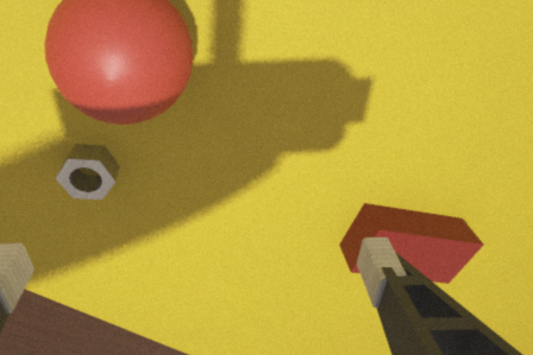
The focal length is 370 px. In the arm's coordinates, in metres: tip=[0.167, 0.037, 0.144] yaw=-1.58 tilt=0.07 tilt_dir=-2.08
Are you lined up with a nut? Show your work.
Nut: pixel (83, 181)
Going straight down, the gripper lands at: (194, 75)
Gap right in the image ~ -0.077 m
Gap up in the image ~ -0.070 m
Image right, in the arm's axes = (cos(yaw), sin(yaw)) = (cos(-1.58), sin(-1.58)) = (-0.009, -1.000)
Image up, in the arm's axes = (-sin(yaw), cos(yaw)) = (1.000, -0.009)
Move = gap right * image right + gap up * image up = -0.077 * (-0.009, -1.000) + (-0.070) * (1.000, -0.009) = (-0.069, 0.078) m
Target = tip + move = (0.167, 0.037) + (-0.069, 0.078) = (0.098, 0.115) m
Distance to move = sqrt((-0.069)**2 + 0.078**2) = 0.104 m
Lined up (within 0.02 m)? 0.104 >= 0.02, so no
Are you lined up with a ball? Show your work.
Ball: pixel (118, 50)
Going straight down, the gripper lands at: (194, 75)
Gap right in the image ~ -0.026 m
Gap up in the image ~ 0.039 m
Image right, in the arm's axes = (cos(yaw), sin(yaw)) = (cos(-1.58), sin(-1.58)) = (-0.009, -1.000)
Image up, in the arm's axes = (-sin(yaw), cos(yaw)) = (1.000, -0.009)
Move = gap right * image right + gap up * image up = -0.026 * (-0.009, -1.000) + 0.039 * (1.000, -0.009) = (0.039, 0.026) m
Target = tip + move = (0.167, 0.037) + (0.039, 0.026) = (0.206, 0.063) m
Distance to move = sqrt(0.039**2 + 0.026**2) = 0.047 m
Lined up (within 0.02 m)? 0.047 >= 0.02, so no
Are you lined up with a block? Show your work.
Block: pixel (414, 239)
Going straight down, the gripper lands at: (194, 75)
Gap right in the image ~ 0.153 m
Gap up in the image ~ -0.124 m
Image right, in the arm's axes = (cos(yaw), sin(yaw)) = (cos(-1.58), sin(-1.58)) = (-0.009, -1.000)
Image up, in the arm's axes = (-sin(yaw), cos(yaw)) = (1.000, -0.009)
Move = gap right * image right + gap up * image up = 0.153 * (-0.009, -1.000) + (-0.124) * (1.000, -0.009) = (-0.125, -0.152) m
Target = tip + move = (0.167, 0.037) + (-0.125, -0.152) = (0.042, -0.115) m
Distance to move = sqrt((-0.125)**2 + (-0.152)**2) = 0.197 m
Lined up (within 0.02 m)? 0.197 >= 0.02, so no
